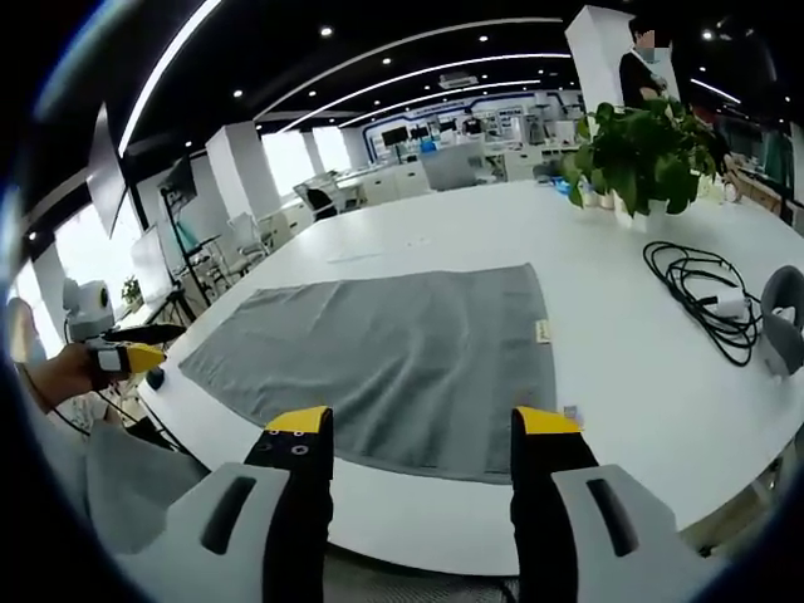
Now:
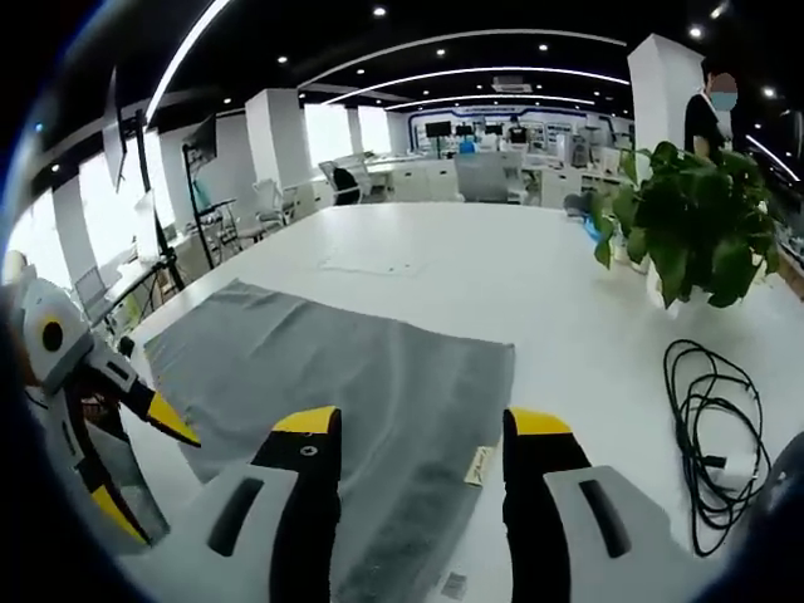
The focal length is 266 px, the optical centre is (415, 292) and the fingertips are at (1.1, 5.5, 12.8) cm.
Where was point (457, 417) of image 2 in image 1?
[513, 311]
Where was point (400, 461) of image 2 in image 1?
[486, 346]
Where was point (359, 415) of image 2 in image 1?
[438, 331]
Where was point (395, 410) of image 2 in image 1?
[466, 318]
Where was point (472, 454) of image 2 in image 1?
[534, 327]
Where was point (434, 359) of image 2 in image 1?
[476, 287]
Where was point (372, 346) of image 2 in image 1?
[424, 289]
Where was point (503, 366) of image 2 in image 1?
[528, 276]
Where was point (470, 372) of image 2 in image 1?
[508, 285]
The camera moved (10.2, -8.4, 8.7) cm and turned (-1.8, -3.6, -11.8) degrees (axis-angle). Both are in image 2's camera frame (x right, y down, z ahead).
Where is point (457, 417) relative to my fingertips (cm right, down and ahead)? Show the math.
Same point in image 1: (513, 311)
Lens distortion: too large to triangulate
Depth by eye ≈ 24.6 cm
Right of the camera ≈ 4.3 cm
Down from the camera ≈ 12.7 cm
Offset = (right, down, depth) − fingertips = (4.3, 12.7, 24.6) − (1.1, 5.5, 12.8) = (3.2, 7.2, 11.8) cm
Would the fingertips close on that exact spot? no
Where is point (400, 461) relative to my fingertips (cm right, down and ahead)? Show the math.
Same point in image 1: (486, 346)
Lens distortion: too large to triangulate
Depth by eye ≈ 20.9 cm
Right of the camera ≈ -1.5 cm
Down from the camera ≈ 15.7 cm
Offset = (right, down, depth) − fingertips = (-1.5, 15.7, 20.9) − (1.1, 5.5, 12.8) = (-2.6, 10.2, 8.1) cm
Would the fingertips close on that exact spot? no
